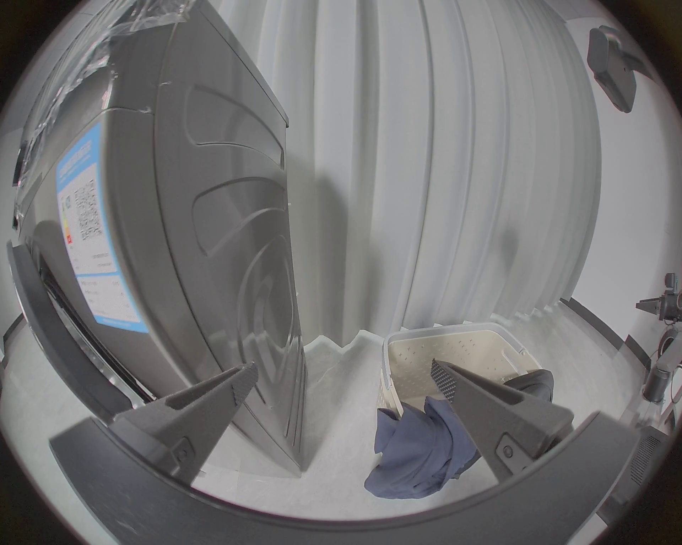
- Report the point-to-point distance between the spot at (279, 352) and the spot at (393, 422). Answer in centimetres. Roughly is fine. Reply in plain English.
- Roughly 22 centimetres in a straight line.
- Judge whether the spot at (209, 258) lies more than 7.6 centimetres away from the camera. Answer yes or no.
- yes
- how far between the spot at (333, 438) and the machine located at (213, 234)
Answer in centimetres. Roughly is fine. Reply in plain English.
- 64 centimetres or so.
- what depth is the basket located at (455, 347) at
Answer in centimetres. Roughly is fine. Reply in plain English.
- About 46 centimetres.
